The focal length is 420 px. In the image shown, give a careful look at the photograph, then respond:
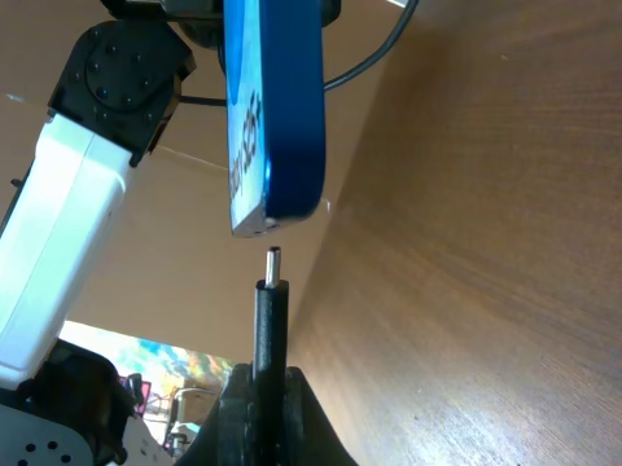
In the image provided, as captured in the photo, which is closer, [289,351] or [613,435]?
[613,435]

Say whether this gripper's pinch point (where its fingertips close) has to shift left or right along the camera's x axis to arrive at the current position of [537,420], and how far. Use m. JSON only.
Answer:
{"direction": "right", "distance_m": 0.181}

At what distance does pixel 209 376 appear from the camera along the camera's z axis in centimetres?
260.9

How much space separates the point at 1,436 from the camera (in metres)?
0.254

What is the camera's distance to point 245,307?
35.53 inches

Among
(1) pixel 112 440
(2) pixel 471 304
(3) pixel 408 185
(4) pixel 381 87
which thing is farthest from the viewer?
(4) pixel 381 87

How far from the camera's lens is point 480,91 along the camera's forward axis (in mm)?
528

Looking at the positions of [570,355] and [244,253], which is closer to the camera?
[570,355]

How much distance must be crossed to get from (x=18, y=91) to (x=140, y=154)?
2.129ft

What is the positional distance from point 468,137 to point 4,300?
1.626 ft

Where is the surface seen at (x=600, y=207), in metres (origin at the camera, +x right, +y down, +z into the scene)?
(0.221, -0.019, 0.340)

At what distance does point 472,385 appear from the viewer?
40.6 cm

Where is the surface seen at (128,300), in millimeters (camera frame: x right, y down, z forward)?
(-376, 141, 839)

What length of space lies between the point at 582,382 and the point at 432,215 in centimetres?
27.1

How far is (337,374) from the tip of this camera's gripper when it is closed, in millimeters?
603

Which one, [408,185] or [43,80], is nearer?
[408,185]

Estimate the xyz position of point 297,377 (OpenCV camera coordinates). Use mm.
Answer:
(-3, 29, 85)

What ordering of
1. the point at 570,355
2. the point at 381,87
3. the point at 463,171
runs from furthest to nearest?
the point at 381,87 → the point at 463,171 → the point at 570,355

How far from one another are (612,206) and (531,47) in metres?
0.221

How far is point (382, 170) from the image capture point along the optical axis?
0.726 meters

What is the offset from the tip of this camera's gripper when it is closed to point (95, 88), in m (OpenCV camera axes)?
(-0.114, -0.116, 0.133)

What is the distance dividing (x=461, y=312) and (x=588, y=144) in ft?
0.629

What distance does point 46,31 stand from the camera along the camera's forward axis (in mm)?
694

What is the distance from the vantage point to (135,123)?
24.1 centimetres

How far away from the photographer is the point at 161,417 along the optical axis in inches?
90.89

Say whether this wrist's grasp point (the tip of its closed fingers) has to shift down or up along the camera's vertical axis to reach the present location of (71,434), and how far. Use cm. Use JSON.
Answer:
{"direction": "down", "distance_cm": 10.0}

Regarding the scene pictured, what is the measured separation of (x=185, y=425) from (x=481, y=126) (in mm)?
2227
